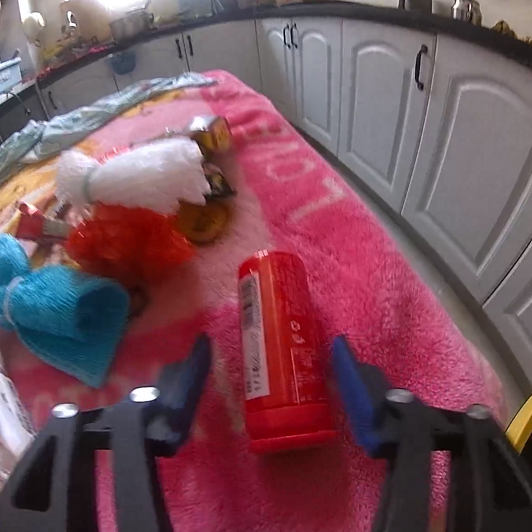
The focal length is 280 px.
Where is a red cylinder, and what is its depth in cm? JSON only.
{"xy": [286, 396], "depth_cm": 9.5}
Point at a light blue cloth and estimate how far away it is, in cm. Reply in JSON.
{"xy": [72, 125], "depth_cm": 39.6}
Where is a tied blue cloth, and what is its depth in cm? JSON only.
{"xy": [69, 317], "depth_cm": 11.3}
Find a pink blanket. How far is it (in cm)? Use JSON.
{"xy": [238, 506], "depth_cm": 8.6}
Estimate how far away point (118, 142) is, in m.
0.316
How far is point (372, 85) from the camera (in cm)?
69.1
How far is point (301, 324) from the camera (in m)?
0.114
